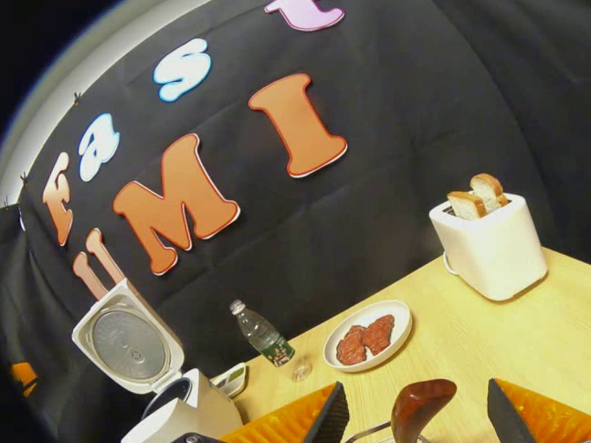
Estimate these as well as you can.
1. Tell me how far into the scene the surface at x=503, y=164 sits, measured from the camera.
62.5 centimeters
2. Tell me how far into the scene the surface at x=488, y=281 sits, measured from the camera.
35.5 centimeters
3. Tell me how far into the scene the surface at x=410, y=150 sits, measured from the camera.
66.8 centimeters
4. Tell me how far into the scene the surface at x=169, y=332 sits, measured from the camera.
54.5 centimeters
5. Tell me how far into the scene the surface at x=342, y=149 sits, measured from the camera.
69.5 centimeters
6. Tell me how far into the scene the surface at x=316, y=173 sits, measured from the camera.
71.4 centimeters
